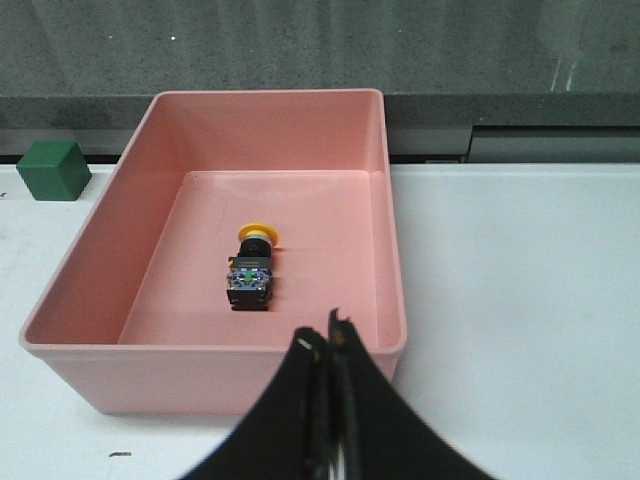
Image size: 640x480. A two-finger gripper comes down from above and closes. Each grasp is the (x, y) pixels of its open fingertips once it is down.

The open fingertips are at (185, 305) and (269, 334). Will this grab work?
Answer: No

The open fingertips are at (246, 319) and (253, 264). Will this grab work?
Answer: Yes

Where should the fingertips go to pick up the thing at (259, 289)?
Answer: [[220, 289], [284, 289]]

